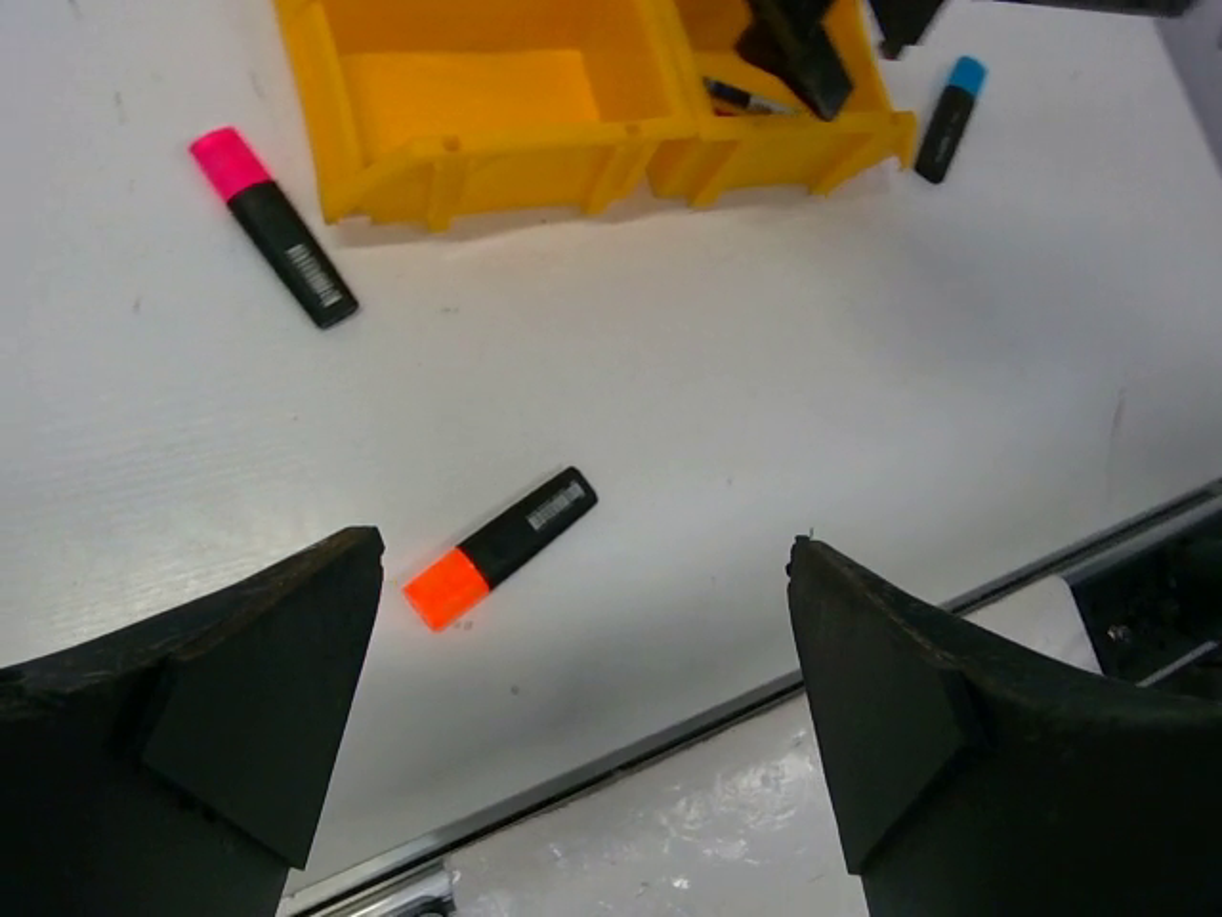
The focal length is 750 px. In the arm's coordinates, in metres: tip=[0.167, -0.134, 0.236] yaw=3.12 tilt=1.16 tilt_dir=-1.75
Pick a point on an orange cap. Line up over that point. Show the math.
Orange cap: pixel (451, 587)
Where the gripper would land: (445, 611)
Gap right in the picture ≈ 0.002 m
Gap up in the picture ≈ 0.011 m
Picture right, in the arm's axes = (cos(yaw), sin(yaw)) = (cos(3.12), sin(3.12)) = (-1.000, 0.022)
Picture up, in the arm's axes = (-sin(yaw), cos(yaw)) = (-0.022, -1.000)
Move = gap right × picture right + gap up × picture up = 0.002 × (-1.000, 0.022) + 0.011 × (-0.022, -1.000) = (-0.002, -0.011) m
New position = tip + move = (0.167, -0.134) + (-0.002, -0.011) = (0.165, -0.145) m
Length of the move = √((-0.002)² + (-0.011)²) = 0.011 m
Lined up to begin with (within 0.02 m)? 0.011 < 0.02, so yes
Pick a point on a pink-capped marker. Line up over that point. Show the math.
Pink-capped marker: pixel (243, 182)
Where the gripper would land: (445, 611)
Gap right in the picture ≈ -0.108 m
Gap up in the picture ≈ 0.199 m
Picture right, in the arm's axes = (cos(yaw), sin(yaw)) = (cos(3.12), sin(3.12)) = (-1.000, 0.022)
Picture up, in the arm's axes = (-sin(yaw), cos(yaw)) = (-0.022, -1.000)
Move = gap right × picture right + gap up × picture up = -0.108 × (-1.000, 0.022) + 0.199 × (-0.022, -1.000) = (0.104, -0.201) m
New position = tip + move = (0.167, -0.134) + (0.104, -0.201) = (0.271, -0.335) m
Length of the move = √(0.104² + (-0.201)²) = 0.226 m
Lined up to begin with (within 0.02 m)? 0.226 ≥ 0.02, so no
